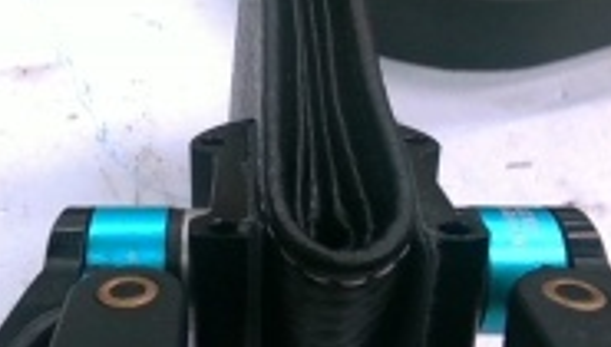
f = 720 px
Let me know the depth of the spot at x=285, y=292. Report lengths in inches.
3.3 inches
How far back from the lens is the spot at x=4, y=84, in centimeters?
22.8 centimeters
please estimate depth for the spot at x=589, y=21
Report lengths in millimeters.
267 millimeters
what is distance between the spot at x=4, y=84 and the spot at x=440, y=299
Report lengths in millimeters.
190 millimeters
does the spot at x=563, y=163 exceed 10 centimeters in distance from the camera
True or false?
True
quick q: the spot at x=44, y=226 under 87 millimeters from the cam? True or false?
False
